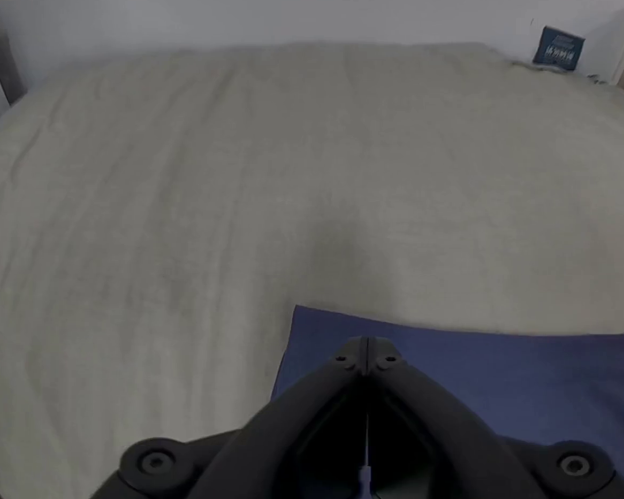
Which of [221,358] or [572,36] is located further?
[572,36]

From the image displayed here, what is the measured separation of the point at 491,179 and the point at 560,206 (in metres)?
0.096

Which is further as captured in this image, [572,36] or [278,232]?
[572,36]

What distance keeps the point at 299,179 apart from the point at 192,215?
0.118m

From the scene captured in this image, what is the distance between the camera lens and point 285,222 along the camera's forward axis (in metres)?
0.283

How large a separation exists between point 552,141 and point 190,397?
21.41 inches

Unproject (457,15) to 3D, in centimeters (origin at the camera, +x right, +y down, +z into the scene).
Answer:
(35.2, -59.7, 55.0)

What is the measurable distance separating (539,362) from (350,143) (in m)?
0.307

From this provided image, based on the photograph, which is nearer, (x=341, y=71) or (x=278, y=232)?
(x=278, y=232)

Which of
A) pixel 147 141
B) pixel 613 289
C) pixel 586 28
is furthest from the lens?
pixel 586 28

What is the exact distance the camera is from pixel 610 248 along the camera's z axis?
230 mm

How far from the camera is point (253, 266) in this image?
0.259 metres

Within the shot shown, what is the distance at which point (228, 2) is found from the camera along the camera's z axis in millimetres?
578

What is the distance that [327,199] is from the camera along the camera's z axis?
0.973ft

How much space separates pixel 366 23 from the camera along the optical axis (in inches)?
23.84

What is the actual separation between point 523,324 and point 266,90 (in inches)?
18.74

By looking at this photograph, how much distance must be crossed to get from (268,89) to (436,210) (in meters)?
0.339

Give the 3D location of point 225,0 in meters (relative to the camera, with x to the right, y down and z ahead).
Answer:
(-0.252, -0.604, 0.574)

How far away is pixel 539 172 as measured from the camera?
0.996 feet

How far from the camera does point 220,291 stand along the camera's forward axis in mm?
247

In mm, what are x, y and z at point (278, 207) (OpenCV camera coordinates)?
(-33, -41, 295)

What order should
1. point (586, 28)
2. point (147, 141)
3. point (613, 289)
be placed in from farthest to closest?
point (586, 28) → point (147, 141) → point (613, 289)

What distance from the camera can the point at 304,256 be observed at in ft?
0.858
